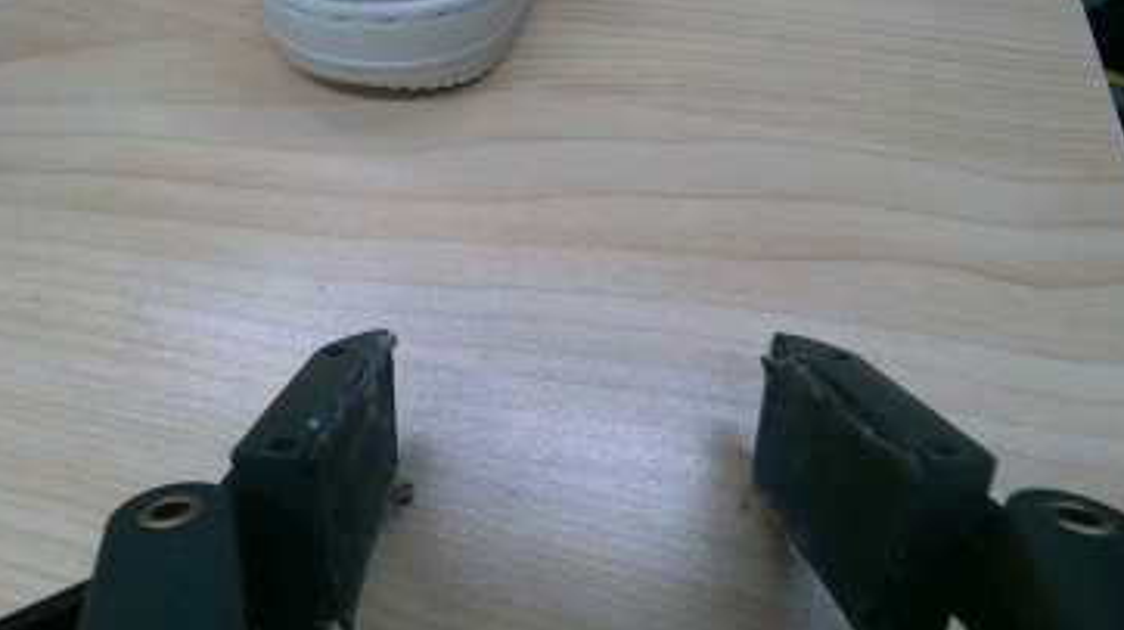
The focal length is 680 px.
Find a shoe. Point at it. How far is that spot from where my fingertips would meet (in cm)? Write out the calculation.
Where the fingertips would meet: at (577, 398), depth ~ 11.2 cm
Shoe: at (395, 38), depth ~ 13.5 cm
Ahead = object depth - fingertip depth = 13.5 - 11.2 = 2.3 cm
Right of the fingertips ~ -3.4 cm
Down from the fingertips ~ -7.1 cm
Straight-line distance = sqrt(ahead**2 + right**2 + down**2) = sqrt(2.3**2 + (-3.4)**2 + (-7.1)**2) = 8.2 cm
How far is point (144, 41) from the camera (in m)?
0.158
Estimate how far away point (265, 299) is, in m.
0.123
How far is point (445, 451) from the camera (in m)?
0.109
